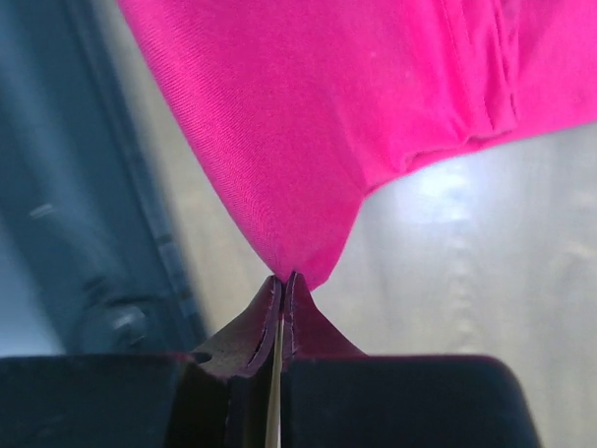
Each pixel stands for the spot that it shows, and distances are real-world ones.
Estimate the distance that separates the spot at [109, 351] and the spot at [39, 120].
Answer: 19.6 cm.
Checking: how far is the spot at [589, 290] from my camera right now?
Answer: 24.5 cm.
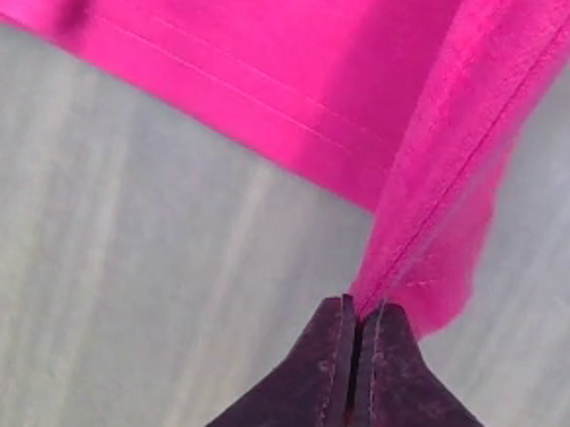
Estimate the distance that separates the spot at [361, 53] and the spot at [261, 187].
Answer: 4.6 cm.
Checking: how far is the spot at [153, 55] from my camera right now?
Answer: 19.8 cm.
